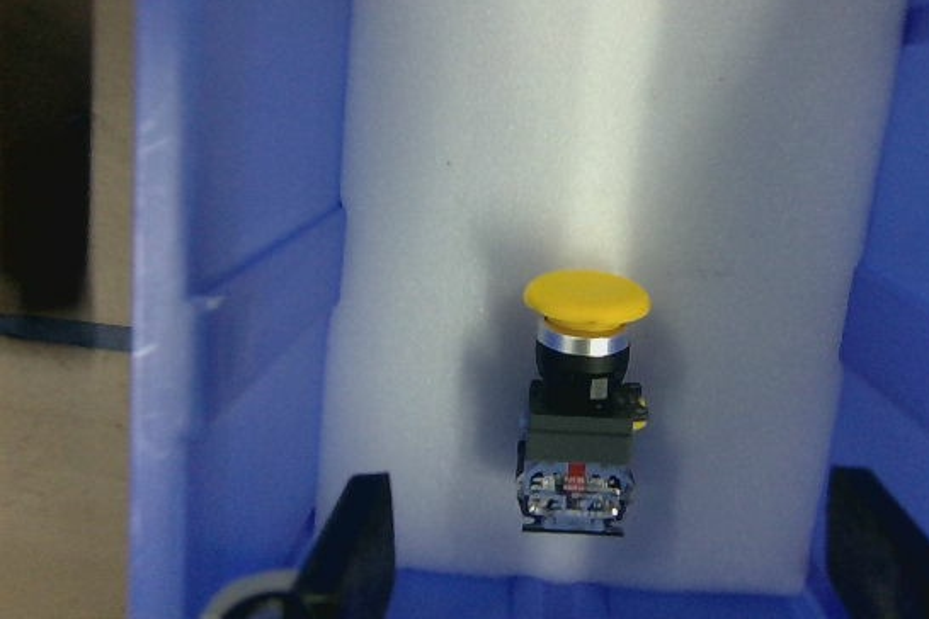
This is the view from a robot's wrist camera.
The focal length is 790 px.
If the white foam is the target, which direction of camera turn would correct the aim, right or left? -> right
Sweeping a ruler's edge bottom-to-top across the picture, which object does it meet first, the white foam or the yellow-capped button at (584, 303)? -> the yellow-capped button
Suppose the white foam gets nudged to the left in the picture; would it end up more centred? -> yes
